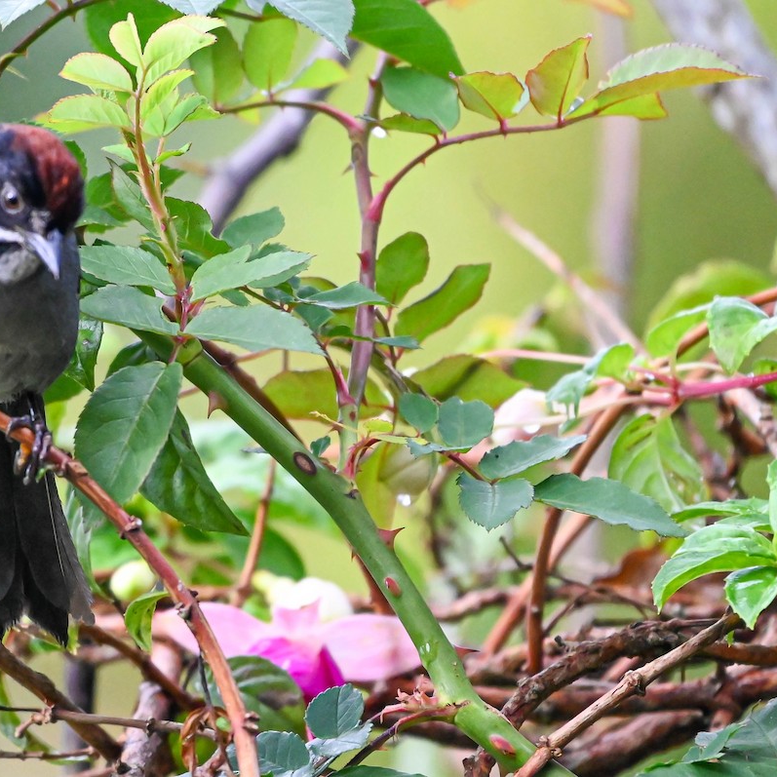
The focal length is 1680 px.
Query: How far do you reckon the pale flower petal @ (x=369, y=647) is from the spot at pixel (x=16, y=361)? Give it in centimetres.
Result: 14.8 centimeters.
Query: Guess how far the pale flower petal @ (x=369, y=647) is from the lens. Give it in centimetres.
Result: 55.0 centimeters.
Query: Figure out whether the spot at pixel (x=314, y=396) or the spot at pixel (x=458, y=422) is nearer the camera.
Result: The spot at pixel (x=458, y=422).
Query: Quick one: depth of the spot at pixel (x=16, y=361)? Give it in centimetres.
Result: 53.8 centimeters.
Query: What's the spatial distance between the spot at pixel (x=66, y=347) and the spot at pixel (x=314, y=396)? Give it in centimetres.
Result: 9.1 centimeters.
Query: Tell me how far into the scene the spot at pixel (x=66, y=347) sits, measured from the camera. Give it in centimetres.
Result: 51.9 centimeters.
